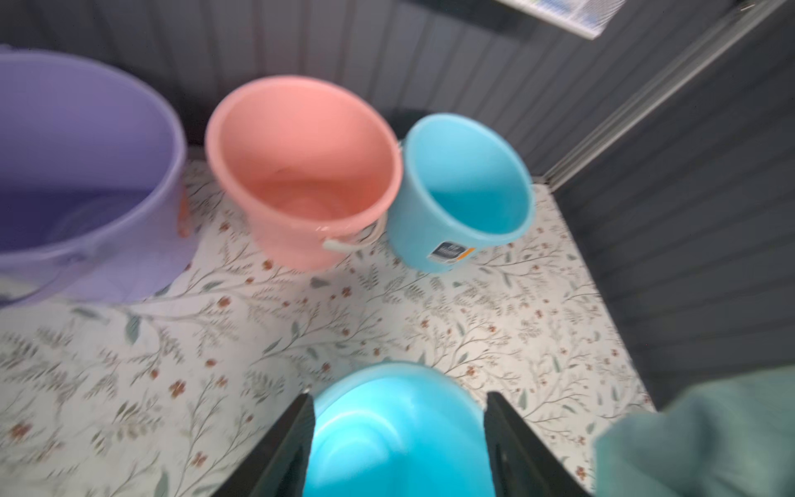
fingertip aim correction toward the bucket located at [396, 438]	Left 0.1 cm, down 28.4 cm
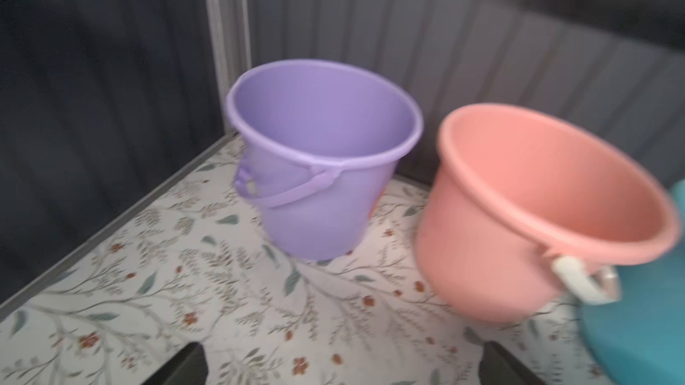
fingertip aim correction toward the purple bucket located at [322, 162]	Left 1.5 cm, up 0.4 cm
